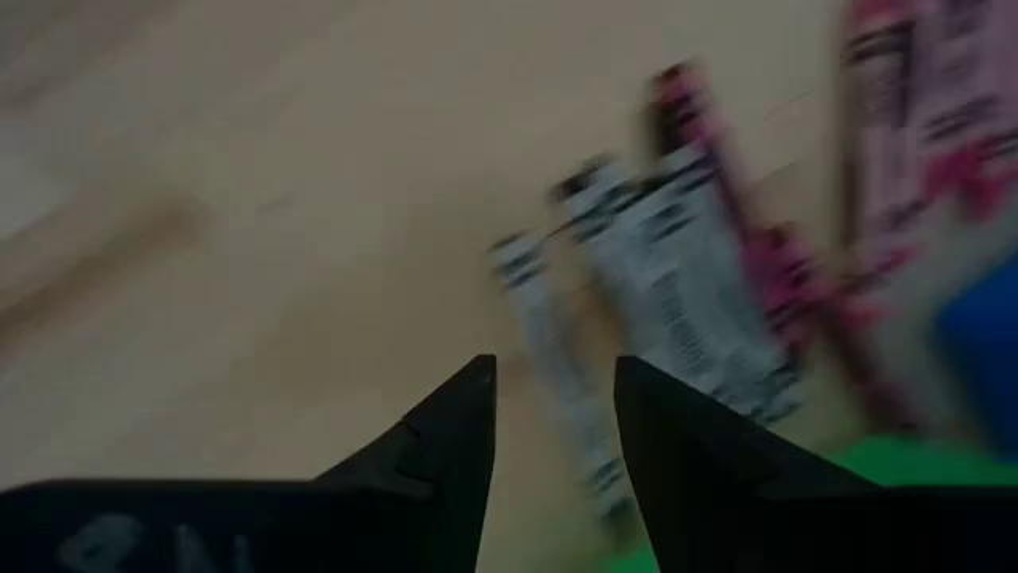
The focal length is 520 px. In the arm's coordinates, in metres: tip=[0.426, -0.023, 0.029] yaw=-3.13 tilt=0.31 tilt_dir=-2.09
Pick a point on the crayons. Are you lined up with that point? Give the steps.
Crayons: at (684, 311)
Going straight down, the gripper lands at: (533, 354)
Gap right in the image ≈ 0.040 m
Gap up in the image ≈ 0.012 m
Image right, in the arm's axes = (cos(yaw), sin(yaw)) = (cos(-3.13), sin(-3.13)) = (-1.000, -0.012)
Image up, in the arm's axes = (-sin(yaw), cos(yaw)) = (0.012, -1.000)
Move = gap right × image right + gap up × image up = 0.040 × (-1.000, -0.012) + 0.012 × (0.012, -1.000) = (-0.040, -0.012) m
Target = tip + move = (0.426, -0.023) + (-0.040, -0.012) = (0.386, -0.035) m
Distance to move = √((-0.040)² + (-0.012)²) = 0.042 m
Lined up (within 0.02 m)? 0.042 ≥ 0.02, so no
